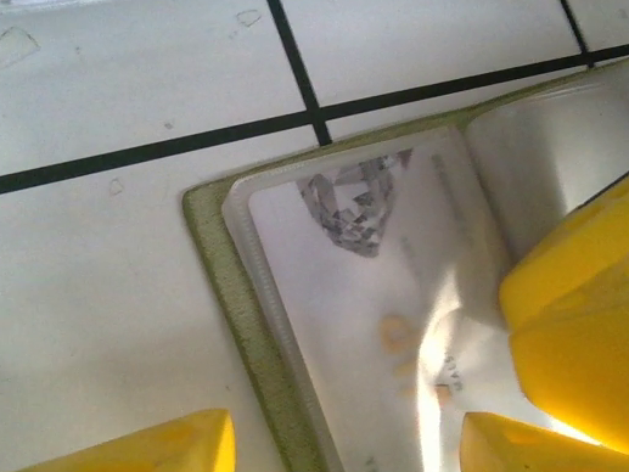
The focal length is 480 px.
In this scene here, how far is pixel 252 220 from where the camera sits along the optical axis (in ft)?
0.372

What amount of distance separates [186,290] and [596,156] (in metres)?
0.125

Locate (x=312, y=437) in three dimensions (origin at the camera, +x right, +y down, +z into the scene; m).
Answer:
(-0.001, 0.045, 0.106)

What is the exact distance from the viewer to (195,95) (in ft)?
0.394

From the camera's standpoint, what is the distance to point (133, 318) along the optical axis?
10.5 cm

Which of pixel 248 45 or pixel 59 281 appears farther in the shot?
pixel 248 45

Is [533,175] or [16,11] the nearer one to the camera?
[16,11]

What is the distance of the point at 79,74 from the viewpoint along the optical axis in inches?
4.50

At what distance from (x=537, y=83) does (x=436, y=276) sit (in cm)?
7.8

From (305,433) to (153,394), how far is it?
0.112 ft

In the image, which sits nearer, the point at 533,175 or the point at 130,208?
the point at 130,208

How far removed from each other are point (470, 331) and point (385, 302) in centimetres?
2.3

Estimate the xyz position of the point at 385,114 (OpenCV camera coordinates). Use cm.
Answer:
(1.9, -3.3, 13.2)

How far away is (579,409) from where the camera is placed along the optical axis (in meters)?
0.076

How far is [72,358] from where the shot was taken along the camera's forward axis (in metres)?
0.100

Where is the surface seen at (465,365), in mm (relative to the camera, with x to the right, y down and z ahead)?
(36, 31, 112)

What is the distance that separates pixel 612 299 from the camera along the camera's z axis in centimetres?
6.9

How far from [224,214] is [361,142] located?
4.1 cm

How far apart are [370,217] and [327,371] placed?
1.48 inches

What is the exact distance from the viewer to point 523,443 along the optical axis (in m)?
0.073

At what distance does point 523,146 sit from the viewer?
5.36 inches
